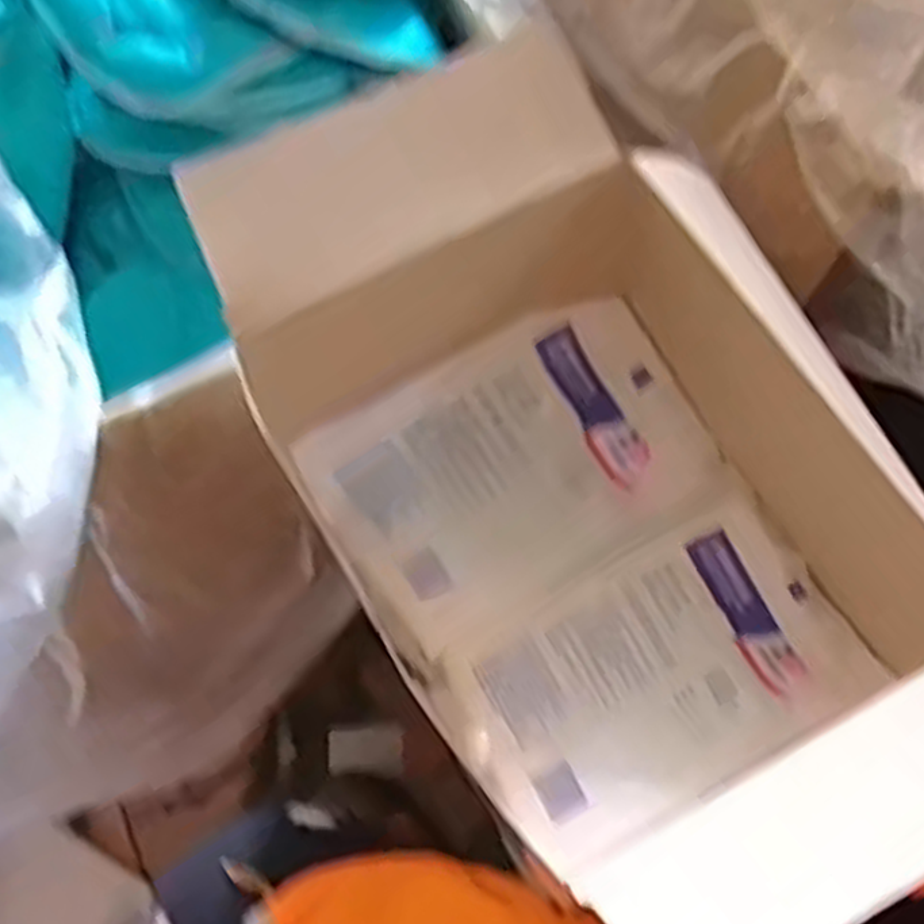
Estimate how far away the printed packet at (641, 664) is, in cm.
51.0
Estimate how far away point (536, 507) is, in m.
0.531
